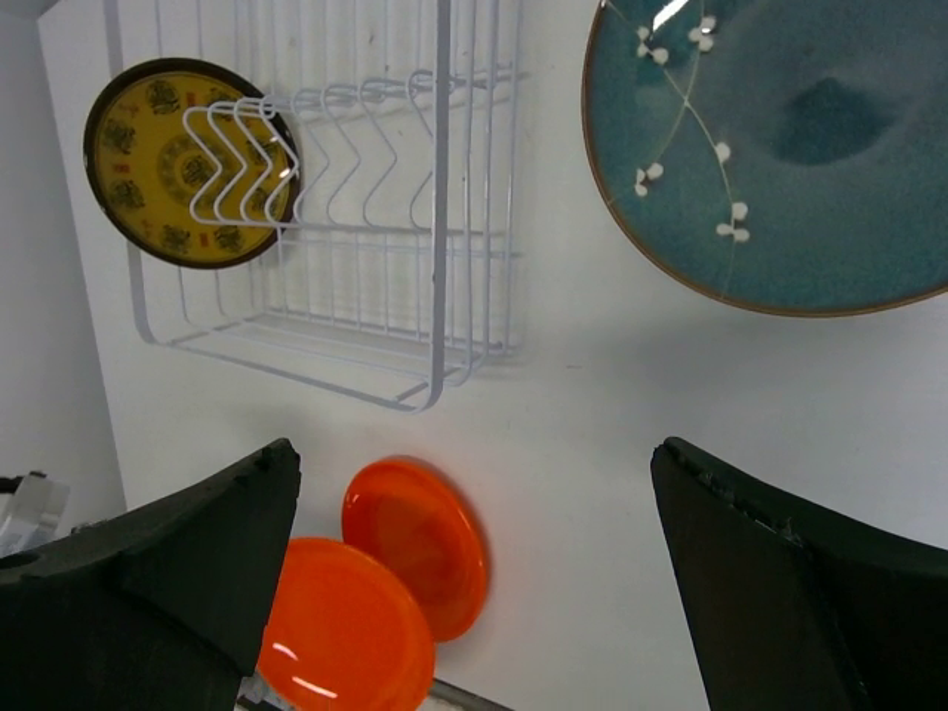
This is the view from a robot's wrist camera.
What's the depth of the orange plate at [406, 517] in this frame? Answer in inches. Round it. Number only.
18
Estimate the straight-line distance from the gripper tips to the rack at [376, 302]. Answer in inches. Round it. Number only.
13
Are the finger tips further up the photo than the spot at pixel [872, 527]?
yes
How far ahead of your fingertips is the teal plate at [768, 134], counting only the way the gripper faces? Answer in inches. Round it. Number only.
7
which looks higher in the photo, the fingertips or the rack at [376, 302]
the rack at [376, 302]
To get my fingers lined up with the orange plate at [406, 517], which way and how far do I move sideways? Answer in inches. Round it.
left 2
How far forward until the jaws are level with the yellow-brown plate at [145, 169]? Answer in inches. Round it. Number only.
11
